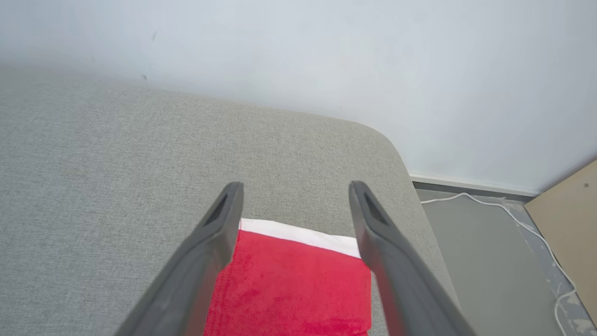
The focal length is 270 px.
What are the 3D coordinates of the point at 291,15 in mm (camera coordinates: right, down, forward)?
(-11, -252, 429)

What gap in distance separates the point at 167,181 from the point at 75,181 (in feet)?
0.263

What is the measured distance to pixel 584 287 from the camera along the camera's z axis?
71.6 centimetres

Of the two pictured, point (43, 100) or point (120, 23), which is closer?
point (43, 100)

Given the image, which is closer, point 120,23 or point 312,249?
point 312,249

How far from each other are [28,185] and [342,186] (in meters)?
0.324

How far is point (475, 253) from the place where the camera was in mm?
761

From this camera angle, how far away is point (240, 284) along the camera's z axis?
200 millimetres

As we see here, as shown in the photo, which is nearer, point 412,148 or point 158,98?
point 158,98

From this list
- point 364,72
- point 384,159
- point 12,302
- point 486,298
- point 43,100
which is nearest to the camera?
point 12,302

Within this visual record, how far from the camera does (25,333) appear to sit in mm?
179

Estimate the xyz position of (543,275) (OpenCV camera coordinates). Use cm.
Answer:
(72.6, 31.9, 75.3)

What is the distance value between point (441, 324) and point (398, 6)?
0.496 meters

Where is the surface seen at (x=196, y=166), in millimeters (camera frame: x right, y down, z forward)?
(-114, -2, 299)

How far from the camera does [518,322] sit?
65.7cm

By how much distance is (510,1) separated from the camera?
0.426 m

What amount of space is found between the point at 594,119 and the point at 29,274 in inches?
43.49

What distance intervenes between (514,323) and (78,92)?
102.0 centimetres

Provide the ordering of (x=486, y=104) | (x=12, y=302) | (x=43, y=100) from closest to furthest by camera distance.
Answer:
1. (x=12, y=302)
2. (x=43, y=100)
3. (x=486, y=104)

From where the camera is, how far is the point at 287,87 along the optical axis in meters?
0.536

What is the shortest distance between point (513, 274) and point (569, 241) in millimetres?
236

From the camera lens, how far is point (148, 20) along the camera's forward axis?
16.68 inches

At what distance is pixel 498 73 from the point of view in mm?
533
